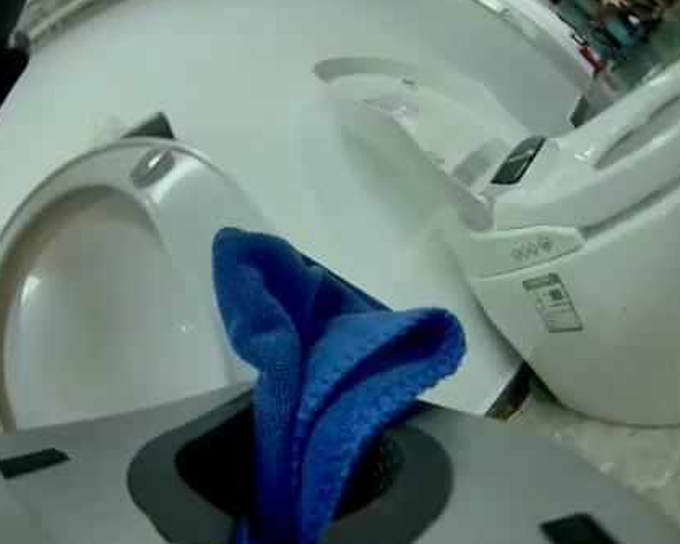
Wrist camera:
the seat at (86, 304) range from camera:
13.2 centimeters
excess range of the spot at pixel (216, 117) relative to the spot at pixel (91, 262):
39.8 centimeters
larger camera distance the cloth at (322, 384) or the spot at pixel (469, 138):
The spot at pixel (469, 138)
